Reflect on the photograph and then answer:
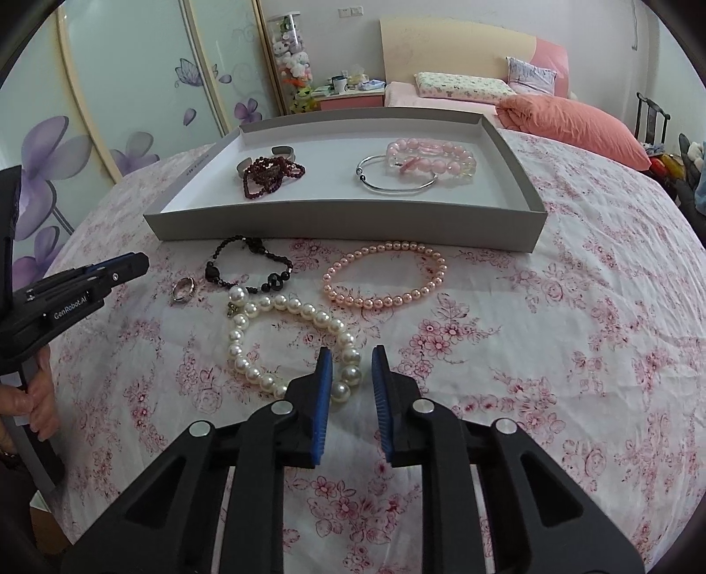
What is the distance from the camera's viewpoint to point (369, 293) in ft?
0.503

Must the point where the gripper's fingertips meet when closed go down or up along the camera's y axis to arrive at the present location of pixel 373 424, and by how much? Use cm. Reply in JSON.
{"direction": "down", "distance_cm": 2.4}

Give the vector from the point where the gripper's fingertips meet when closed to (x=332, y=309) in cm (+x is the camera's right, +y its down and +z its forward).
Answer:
(-1.2, -2.4, 2.1)

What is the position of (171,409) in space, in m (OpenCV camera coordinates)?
(-0.104, 0.071, 0.119)

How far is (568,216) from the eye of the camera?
0.575 feet

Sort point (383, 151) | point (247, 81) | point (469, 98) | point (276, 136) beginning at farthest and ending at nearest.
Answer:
point (247, 81) → point (469, 98) → point (276, 136) → point (383, 151)

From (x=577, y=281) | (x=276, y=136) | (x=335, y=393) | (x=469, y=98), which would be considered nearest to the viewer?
(x=335, y=393)

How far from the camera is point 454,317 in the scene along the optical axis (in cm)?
13.7

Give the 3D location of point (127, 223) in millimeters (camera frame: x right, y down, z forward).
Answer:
(-310, -87, 271)

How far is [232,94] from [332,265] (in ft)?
5.728

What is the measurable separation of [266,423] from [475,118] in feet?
1.134

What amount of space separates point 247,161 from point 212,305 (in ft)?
0.645

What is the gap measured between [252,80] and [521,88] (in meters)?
1.875

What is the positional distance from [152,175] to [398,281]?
49.7cm

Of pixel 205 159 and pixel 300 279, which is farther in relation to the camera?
pixel 205 159

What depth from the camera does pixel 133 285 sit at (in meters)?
0.189

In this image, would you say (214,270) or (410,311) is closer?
(410,311)

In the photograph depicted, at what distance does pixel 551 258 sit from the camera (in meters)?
0.151

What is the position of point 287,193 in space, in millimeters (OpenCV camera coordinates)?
(-58, -83, 228)

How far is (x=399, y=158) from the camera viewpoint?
0.227 m

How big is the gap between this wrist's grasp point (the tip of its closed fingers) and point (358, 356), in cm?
0.4

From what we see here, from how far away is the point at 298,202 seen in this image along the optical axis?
6.22 inches

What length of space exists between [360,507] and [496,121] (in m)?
1.519

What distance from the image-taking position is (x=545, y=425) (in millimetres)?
92

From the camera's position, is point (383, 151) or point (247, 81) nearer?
point (383, 151)

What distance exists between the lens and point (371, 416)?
0.367 feet

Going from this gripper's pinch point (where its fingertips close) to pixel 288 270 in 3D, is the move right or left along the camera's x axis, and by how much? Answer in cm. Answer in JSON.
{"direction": "left", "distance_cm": 4.0}
